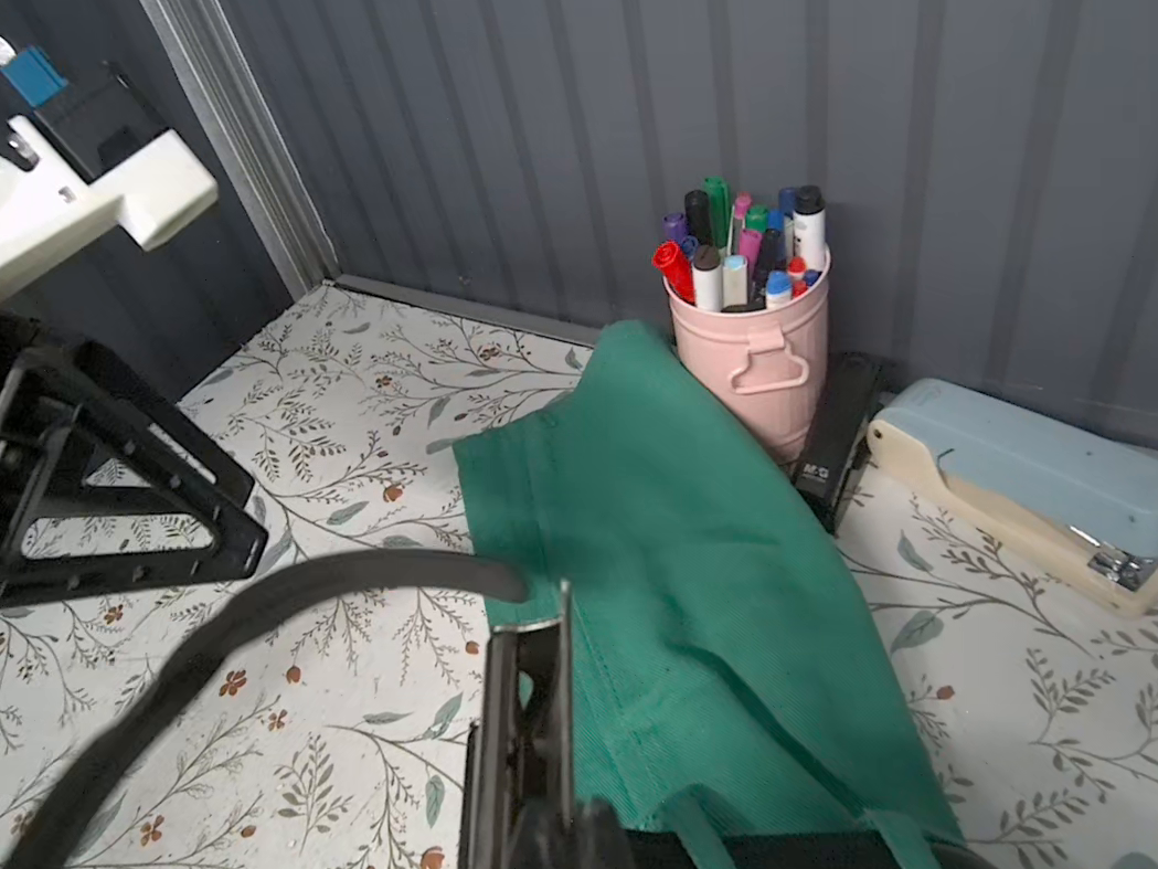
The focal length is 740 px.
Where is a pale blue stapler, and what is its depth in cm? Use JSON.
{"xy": [1084, 502], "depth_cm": 34.2}
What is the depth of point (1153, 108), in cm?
34.0
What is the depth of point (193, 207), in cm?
24.3
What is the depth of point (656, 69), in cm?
46.2
